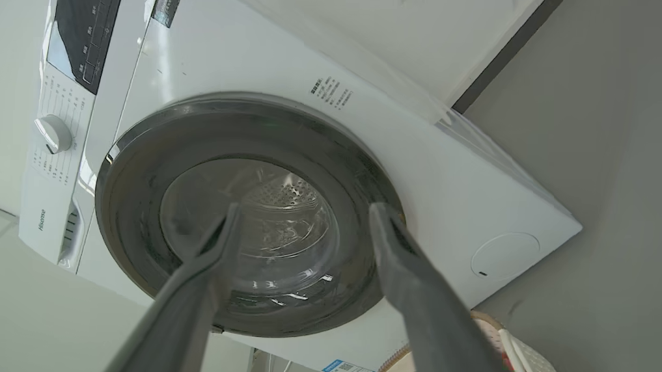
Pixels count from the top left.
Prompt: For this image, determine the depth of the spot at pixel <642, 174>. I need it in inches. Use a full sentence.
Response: The distance from the camera to the spot at pixel <642, 174> is 21.6 in.

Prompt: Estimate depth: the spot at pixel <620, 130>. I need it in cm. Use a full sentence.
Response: Along the camera's viewing axis, the spot at pixel <620, 130> is 61.7 cm out.

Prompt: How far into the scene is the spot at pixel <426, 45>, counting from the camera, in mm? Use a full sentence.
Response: In camera coordinates, the spot at pixel <426, 45> has a depth of 953 mm.

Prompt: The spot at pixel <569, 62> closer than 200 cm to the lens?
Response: yes

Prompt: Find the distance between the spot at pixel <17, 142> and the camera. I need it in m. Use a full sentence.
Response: The camera is separated from the spot at pixel <17, 142> by 1.009 m.

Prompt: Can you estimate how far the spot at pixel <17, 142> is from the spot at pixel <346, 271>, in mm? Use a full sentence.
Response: The straight-line distance between the spot at pixel <346, 271> and the spot at pixel <17, 142> is 1249 mm.

